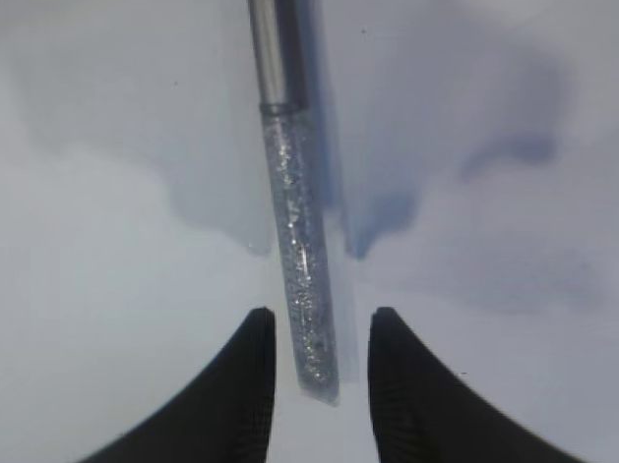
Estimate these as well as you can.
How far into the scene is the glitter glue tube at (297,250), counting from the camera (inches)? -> It's about 5.6 inches away.
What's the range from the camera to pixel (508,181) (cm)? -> That's 14.1 centimeters.
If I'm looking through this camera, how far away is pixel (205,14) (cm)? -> Pixel (205,14) sits about 13.0 centimeters away.
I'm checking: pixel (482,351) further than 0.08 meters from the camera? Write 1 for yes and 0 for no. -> 1
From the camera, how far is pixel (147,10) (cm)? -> 13.0 centimeters, roughly.
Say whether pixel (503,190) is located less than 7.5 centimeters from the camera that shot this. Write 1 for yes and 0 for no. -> 0
